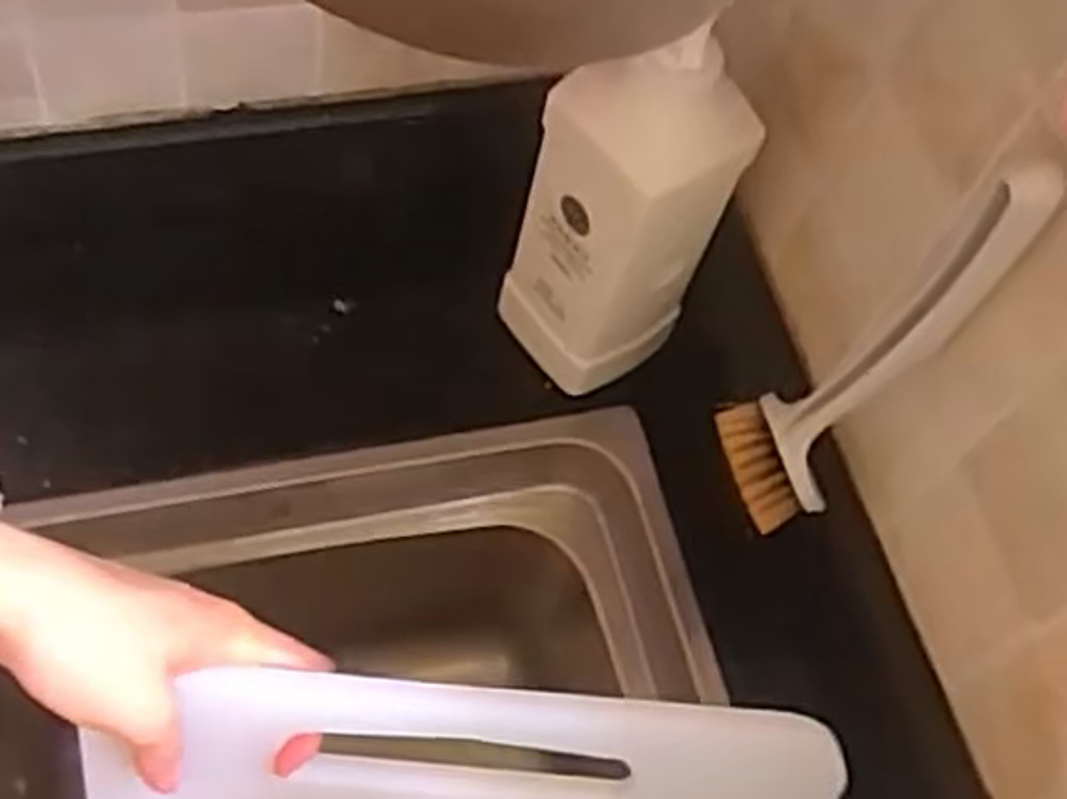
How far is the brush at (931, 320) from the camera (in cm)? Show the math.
Opposite edges: (728, 467), (1066, 179)
Actual size across the line of sight ≈ 18.1 cm
Apparent size = √((1066 - 728)² + (467 - 179)²) = 444 px
Focal length ≈ 1250 px
Depth = focal length · actual size / apparent size = 1250 · 18.1 / 444 = 51.0 cm
